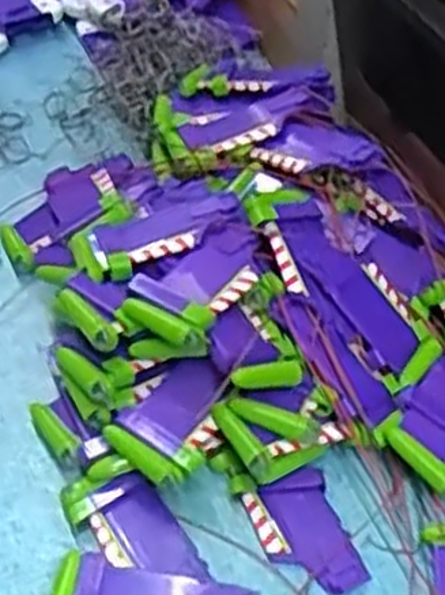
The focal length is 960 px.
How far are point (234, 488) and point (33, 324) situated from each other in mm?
159

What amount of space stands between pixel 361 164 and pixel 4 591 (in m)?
0.286

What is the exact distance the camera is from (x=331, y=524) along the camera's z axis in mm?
446

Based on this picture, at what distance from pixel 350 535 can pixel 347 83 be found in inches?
10.91

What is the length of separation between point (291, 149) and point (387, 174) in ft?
0.187

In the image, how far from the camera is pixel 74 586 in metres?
0.425

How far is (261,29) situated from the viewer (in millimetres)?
703

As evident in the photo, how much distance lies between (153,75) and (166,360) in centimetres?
24.4

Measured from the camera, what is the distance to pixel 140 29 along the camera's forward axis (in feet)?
2.148

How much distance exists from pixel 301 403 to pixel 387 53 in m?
0.202

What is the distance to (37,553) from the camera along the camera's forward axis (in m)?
0.442

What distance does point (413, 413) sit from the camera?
1.508ft

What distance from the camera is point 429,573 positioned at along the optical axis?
43.0 centimetres

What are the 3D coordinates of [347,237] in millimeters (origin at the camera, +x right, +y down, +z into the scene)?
(67, -32, 513)

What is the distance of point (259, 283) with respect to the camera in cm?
48.3

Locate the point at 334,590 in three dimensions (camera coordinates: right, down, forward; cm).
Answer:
(5.0, 13.0, 42.6)

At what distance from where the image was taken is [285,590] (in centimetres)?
42.4

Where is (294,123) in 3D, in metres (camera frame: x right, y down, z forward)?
(0.042, -0.101, 0.557)
